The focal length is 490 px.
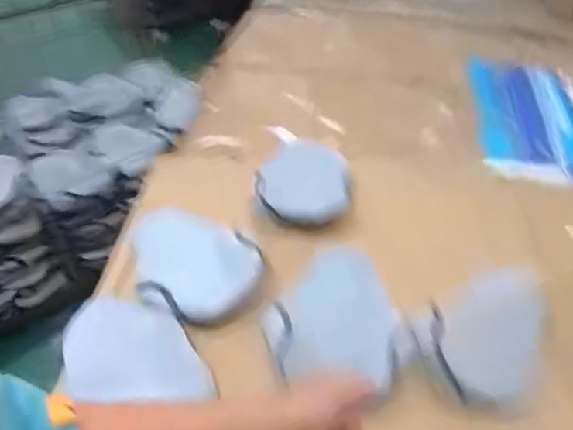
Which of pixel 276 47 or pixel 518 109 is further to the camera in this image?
pixel 276 47

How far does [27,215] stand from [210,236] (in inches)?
28.39

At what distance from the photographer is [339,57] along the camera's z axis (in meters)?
1.49

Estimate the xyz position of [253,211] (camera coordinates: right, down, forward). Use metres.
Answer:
(-0.066, -0.007, 0.966)

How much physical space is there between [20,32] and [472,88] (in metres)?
1.49

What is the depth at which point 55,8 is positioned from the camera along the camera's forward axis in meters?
1.61

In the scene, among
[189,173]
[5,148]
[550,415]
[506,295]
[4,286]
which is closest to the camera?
[550,415]

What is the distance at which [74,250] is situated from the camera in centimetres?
142.4

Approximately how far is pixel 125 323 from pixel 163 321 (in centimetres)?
6.0

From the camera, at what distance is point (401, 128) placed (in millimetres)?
1123

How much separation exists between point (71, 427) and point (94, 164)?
1.17 meters

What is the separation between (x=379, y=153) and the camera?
110.5 centimetres

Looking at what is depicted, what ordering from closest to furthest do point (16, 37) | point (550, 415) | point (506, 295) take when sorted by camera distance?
point (550, 415)
point (506, 295)
point (16, 37)

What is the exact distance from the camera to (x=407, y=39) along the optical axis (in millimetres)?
1541

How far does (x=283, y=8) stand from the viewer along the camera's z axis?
165.5 centimetres

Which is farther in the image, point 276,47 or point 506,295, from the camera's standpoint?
point 276,47

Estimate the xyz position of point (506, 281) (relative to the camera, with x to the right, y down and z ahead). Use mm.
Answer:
(355, 107, 806)

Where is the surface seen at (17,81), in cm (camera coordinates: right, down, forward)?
(-101.4, -50.2, 178.5)

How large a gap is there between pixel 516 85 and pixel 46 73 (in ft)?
5.25

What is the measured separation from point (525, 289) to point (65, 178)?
1157 millimetres

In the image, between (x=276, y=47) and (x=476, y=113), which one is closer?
(x=476, y=113)

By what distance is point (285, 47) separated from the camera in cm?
146.3

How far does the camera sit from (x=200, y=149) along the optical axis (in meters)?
1.11
